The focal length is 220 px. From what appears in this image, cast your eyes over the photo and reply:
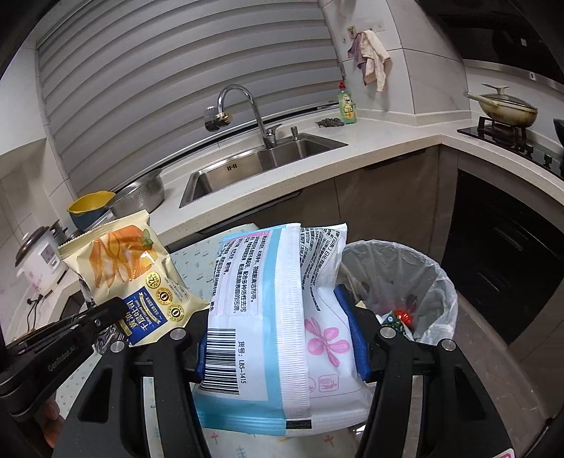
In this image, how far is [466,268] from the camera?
73.3cm

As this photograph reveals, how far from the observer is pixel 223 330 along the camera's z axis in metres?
0.083

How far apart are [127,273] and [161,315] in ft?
0.162

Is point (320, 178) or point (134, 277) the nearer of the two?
point (134, 277)

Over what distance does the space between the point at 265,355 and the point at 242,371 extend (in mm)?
11

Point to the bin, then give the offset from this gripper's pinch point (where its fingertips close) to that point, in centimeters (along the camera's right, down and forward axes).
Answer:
(433, 282), offset (24.2, 3.6, 15.8)

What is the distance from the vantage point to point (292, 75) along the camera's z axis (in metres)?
0.916

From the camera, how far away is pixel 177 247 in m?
0.552

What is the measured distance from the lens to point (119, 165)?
0.866 metres

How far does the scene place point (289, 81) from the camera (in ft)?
3.052

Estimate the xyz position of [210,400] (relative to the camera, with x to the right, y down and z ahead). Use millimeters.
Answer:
(-28, 63, 64)

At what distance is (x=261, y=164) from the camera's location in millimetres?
985

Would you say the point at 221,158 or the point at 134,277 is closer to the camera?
the point at 134,277

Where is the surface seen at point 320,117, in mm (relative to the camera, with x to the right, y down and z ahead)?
(199, -640, 1033)

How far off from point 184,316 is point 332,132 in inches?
36.32

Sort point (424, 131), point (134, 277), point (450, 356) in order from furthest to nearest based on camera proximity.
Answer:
point (424, 131) > point (134, 277) > point (450, 356)

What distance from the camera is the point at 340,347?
8.0cm

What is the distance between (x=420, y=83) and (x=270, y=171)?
30.31 inches
